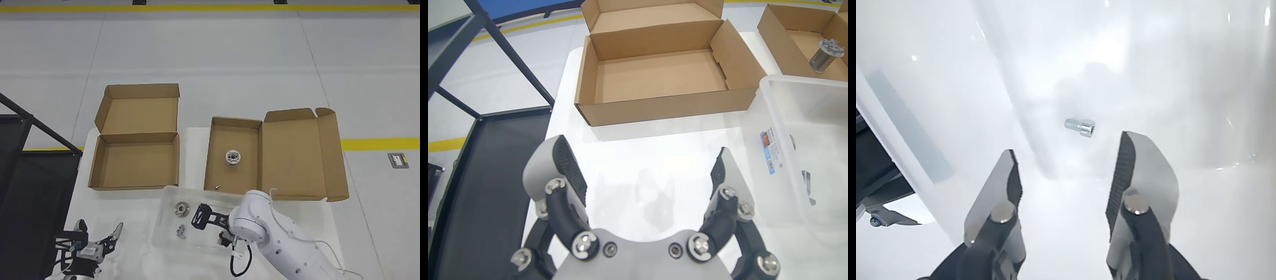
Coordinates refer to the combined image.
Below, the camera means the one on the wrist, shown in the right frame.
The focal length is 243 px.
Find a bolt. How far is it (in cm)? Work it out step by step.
Pixel: (1081, 125)
Endpoints: (1064, 126), (1094, 129)
Size in pixels = sqrt((1094 - 1064)**2 + (129 - 126)**2) = 30 px
True size ~ 2.4 cm
Distance from the camera = focal length * true size / size in pixels = 243 * 2.4 / 30 = 19.4 cm
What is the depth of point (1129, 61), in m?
0.161
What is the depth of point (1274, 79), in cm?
14.4
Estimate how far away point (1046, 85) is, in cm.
18.3
